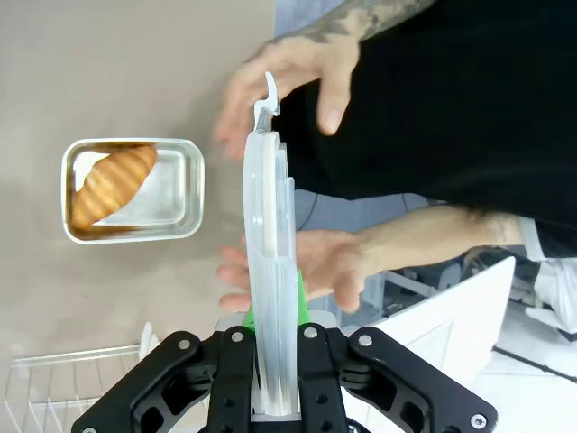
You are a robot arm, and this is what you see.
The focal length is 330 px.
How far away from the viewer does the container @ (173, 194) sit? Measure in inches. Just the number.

17.5

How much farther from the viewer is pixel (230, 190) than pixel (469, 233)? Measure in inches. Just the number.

3.5

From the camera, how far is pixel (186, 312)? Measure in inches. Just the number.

18.8

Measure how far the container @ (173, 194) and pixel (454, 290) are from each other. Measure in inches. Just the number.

40.9

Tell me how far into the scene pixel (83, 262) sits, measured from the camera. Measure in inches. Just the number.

15.1

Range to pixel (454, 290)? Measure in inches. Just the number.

42.7

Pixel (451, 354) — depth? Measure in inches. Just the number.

47.5

